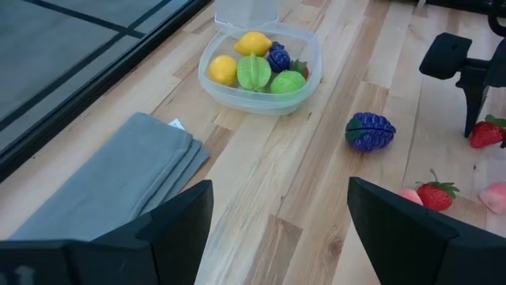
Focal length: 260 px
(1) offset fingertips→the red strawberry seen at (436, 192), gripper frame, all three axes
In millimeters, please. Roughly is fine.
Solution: 182 to the right, 84 down, 140 forward
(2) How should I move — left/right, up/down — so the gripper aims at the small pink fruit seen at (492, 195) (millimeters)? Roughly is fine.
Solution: 247 to the right, 89 down
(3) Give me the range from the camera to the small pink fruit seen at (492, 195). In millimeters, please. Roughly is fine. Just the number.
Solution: 275
